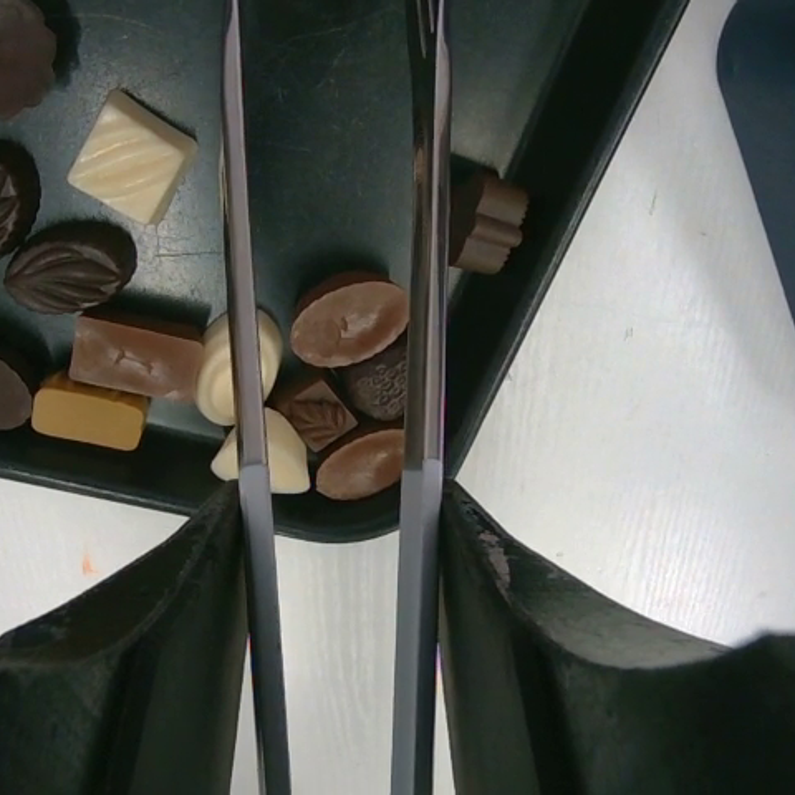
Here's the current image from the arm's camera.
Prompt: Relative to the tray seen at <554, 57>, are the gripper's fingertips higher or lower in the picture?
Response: Lower.

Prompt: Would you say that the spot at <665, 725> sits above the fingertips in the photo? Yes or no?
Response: No.

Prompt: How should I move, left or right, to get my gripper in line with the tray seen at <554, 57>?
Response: right

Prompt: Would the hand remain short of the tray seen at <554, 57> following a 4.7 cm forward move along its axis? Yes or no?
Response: Yes.

